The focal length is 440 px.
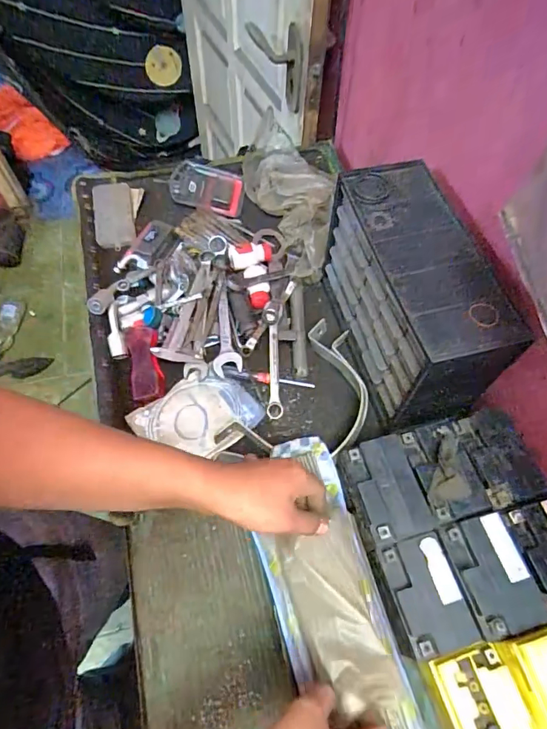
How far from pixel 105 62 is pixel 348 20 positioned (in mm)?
1237

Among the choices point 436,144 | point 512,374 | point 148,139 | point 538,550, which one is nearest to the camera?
point 538,550

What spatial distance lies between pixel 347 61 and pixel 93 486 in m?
0.828

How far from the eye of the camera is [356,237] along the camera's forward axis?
566 millimetres

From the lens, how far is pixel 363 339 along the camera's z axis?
63.3 cm

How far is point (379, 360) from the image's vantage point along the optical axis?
59.3cm

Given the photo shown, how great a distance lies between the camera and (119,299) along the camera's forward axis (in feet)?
2.317

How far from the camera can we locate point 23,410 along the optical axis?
34.6 centimetres

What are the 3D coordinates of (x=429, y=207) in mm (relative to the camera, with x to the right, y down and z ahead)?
(194, -195, 555)

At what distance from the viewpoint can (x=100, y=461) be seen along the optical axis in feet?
1.169

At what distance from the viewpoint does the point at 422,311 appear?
48.1 centimetres

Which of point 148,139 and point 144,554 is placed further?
point 148,139

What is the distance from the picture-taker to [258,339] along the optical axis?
68.2 cm

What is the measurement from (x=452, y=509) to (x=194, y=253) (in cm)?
57.0

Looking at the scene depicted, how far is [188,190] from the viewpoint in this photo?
84.5 cm

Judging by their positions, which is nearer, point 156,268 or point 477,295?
point 477,295

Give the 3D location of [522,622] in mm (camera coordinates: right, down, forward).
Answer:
(245, 254, 438)

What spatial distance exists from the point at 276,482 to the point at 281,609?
16.9cm

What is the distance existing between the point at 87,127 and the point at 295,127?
1.256 m

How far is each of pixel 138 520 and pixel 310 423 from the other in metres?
0.263

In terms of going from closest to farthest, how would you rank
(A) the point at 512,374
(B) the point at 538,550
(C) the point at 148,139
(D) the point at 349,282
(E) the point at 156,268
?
(B) the point at 538,550 → (A) the point at 512,374 → (D) the point at 349,282 → (E) the point at 156,268 → (C) the point at 148,139

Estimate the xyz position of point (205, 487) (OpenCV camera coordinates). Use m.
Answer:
(-0.058, 0.104, 0.377)
